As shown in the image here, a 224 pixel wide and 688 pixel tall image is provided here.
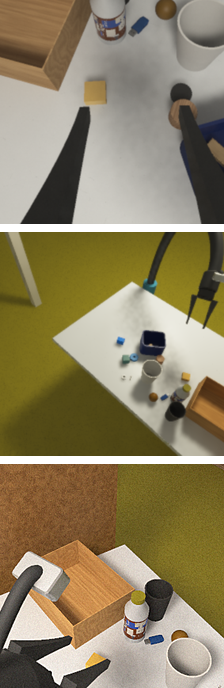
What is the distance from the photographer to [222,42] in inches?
15.88

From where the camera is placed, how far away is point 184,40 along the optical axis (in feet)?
1.193

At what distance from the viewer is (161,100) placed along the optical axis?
1.460 ft

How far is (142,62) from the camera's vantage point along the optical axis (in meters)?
0.466

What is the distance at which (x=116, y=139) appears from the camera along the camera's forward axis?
43.4cm

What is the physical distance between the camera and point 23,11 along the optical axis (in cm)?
51.0

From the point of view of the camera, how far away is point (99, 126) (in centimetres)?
44.2

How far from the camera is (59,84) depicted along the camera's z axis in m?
0.459
